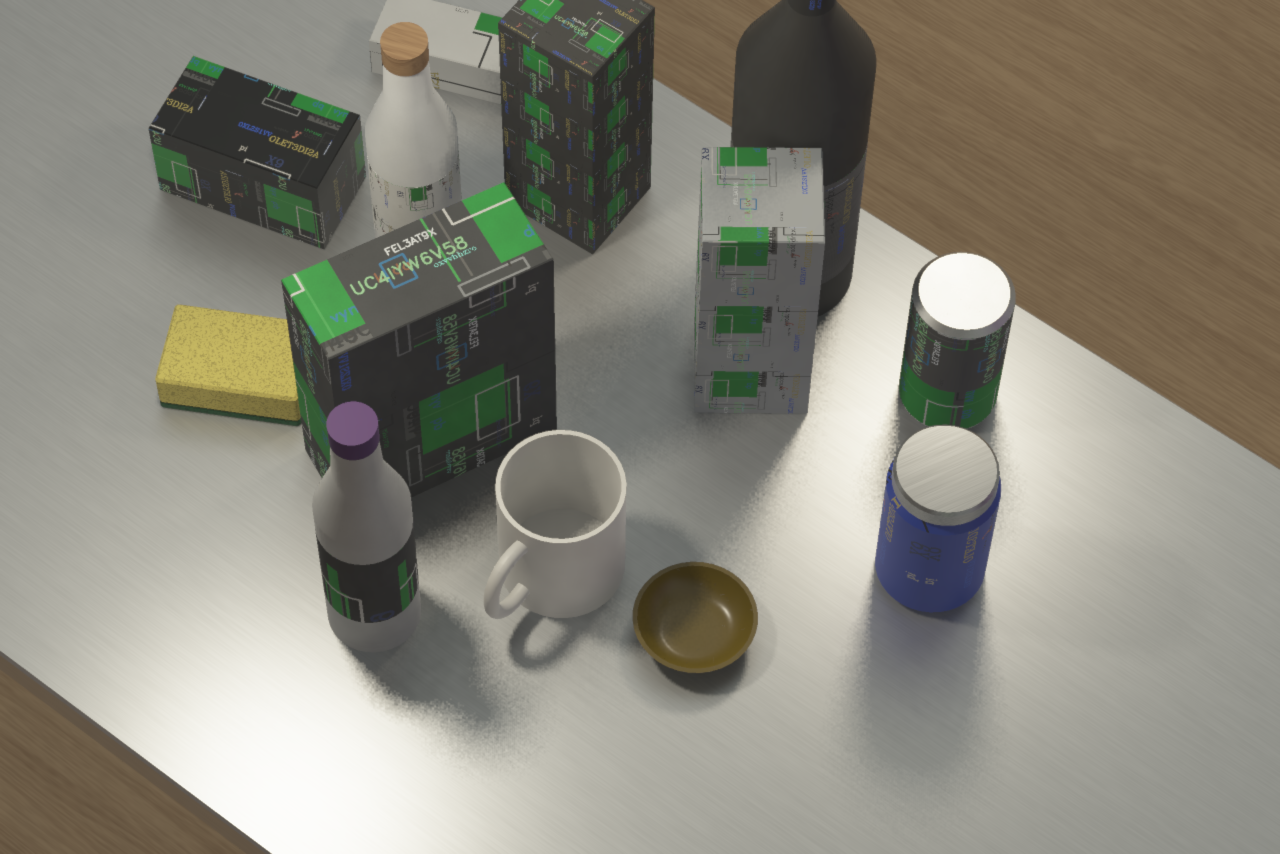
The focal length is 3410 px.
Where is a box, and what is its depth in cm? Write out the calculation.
Pixel: (258, 152)
Edge pixels: (157, 115), (358, 188)
Span in the image = sqrt((358 - 157)^2 + (188 - 115)^2) = 214 px
True span ≈ 14.6 cm
Depth = focal length * true span / span in the image = 3410 * 14.6 / 214 = 232.6 cm
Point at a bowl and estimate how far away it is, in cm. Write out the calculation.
Pixel: (695, 617)
Edge pixels: (632, 617), (757, 617)
Span in the image = 757 - 632 = 125 px
True span ≈ 7.9 cm
Depth = focal length * true span / span in the image = 3410 * 7.9 / 125 = 215.5 cm
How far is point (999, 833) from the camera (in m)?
2.109
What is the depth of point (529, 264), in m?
2.080
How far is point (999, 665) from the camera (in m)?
2.169
